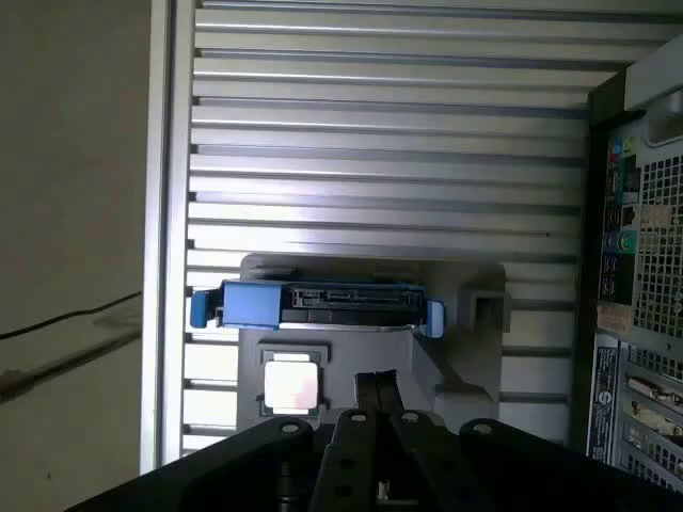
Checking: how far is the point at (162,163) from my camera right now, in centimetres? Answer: 35.6 centimetres.
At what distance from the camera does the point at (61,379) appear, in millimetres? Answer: 1150 millimetres.
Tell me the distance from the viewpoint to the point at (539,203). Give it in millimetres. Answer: 350 millimetres.
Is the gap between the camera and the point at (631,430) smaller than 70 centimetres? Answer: Yes.
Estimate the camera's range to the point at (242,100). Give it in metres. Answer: 0.356 metres.
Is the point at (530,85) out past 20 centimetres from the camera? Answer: Yes.
